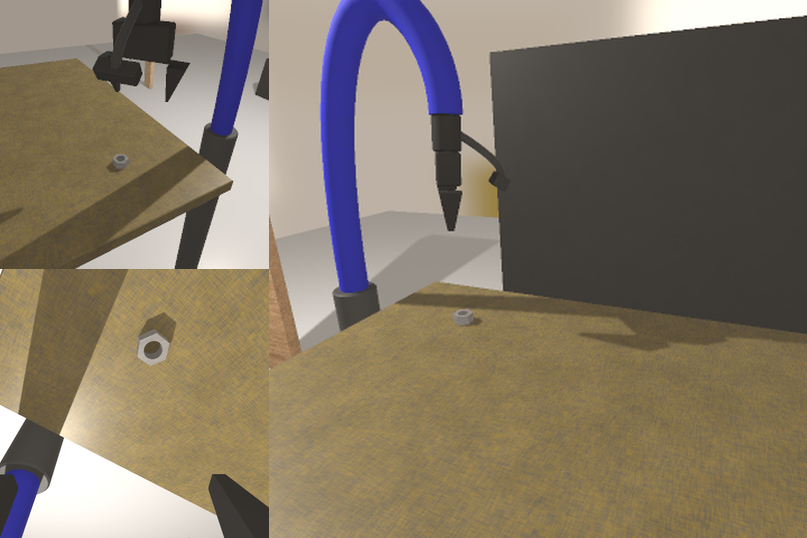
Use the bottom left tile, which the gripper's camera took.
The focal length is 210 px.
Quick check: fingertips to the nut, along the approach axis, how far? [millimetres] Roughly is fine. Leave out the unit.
166
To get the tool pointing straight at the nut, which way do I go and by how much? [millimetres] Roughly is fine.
46 right, 12 up
